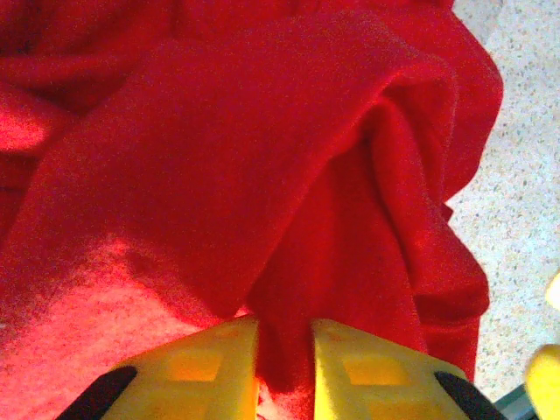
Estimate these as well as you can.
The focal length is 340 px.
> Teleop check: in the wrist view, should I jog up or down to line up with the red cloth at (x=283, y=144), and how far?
5 cm up
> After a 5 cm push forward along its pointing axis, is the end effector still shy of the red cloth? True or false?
false
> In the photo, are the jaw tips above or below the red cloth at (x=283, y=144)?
below
